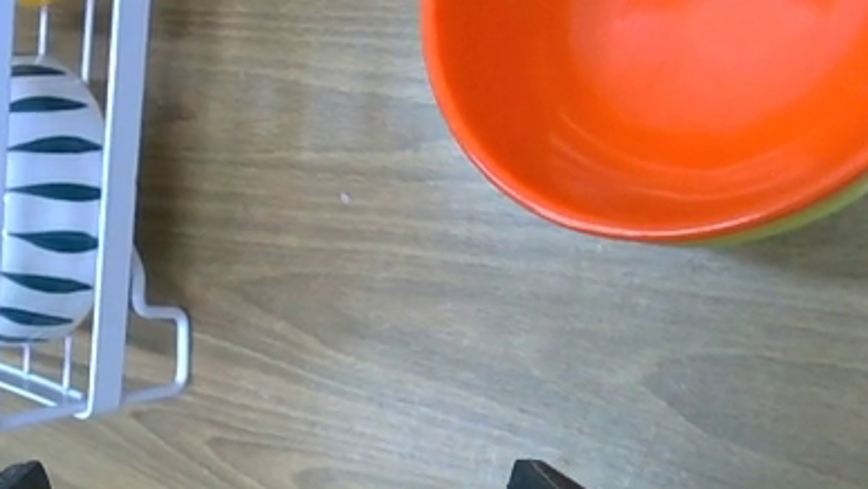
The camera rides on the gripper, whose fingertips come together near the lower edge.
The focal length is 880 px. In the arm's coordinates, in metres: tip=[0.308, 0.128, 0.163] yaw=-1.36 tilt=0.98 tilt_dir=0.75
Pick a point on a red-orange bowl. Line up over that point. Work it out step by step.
Red-orange bowl: at (696, 23)
Spot straight below the gripper: (588, 398)
Gap right in the picture ≈ 0.043 m
Gap up in the picture ≈ 0.090 m
Picture right, in the arm's axes = (cos(yaw), sin(yaw)) = (cos(-1.36), sin(-1.36)) = (0.209, -0.978)
Picture up, in the arm's axes = (-sin(yaw), cos(yaw)) = (0.978, 0.209)
Move = gap right × picture right + gap up × picture up = 0.043 × (0.209, -0.978) + 0.090 × (0.978, 0.209) = (0.097, -0.023) m
Target = tip + move = (0.308, 0.128) + (0.097, -0.023) = (0.405, 0.105) m
Length of the move = √(0.097² + (-0.023)²) = 0.100 m
Lined up before moving (within 0.02 m)? 0.100 ≥ 0.02, so no
